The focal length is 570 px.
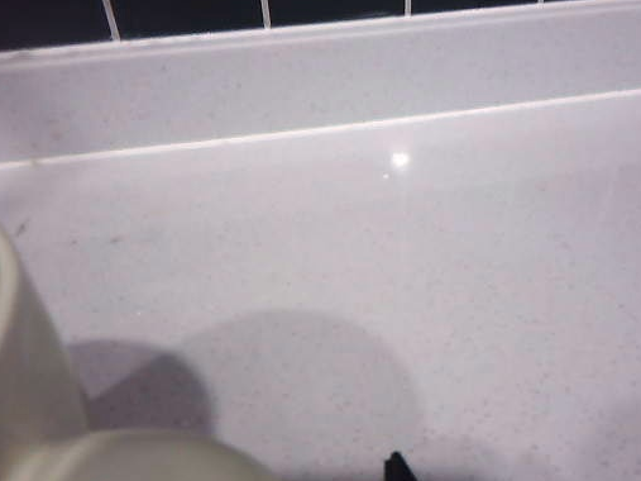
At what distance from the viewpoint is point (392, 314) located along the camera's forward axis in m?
0.210

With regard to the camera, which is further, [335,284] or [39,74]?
[39,74]

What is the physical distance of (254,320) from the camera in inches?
8.38

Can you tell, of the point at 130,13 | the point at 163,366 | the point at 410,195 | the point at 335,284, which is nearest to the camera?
the point at 163,366

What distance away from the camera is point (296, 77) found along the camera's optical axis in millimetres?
318

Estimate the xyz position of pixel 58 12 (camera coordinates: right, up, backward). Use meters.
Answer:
(-0.130, 0.114, -0.299)

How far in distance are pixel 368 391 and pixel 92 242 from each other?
147mm

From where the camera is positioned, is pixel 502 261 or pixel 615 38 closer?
pixel 502 261

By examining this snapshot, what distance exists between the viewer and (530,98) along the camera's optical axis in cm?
34.3

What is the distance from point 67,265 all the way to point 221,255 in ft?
0.208

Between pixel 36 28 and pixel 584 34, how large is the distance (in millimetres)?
295

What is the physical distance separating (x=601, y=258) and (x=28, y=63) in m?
0.285

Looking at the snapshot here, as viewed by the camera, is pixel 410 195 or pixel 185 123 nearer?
pixel 410 195

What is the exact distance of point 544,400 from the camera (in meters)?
0.174

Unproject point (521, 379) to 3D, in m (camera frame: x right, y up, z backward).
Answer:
(0.065, -0.045, -0.182)

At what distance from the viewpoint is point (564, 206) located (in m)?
0.259

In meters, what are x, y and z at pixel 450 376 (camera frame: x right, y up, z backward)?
(0.042, -0.044, -0.185)

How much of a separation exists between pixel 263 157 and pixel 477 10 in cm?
14.6

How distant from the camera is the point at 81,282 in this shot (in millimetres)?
238

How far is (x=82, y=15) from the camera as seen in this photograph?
0.301 meters

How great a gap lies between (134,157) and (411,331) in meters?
0.197

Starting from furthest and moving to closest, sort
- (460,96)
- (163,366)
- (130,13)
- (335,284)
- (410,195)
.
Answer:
(460,96)
(130,13)
(410,195)
(335,284)
(163,366)

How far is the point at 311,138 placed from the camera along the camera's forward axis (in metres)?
0.331
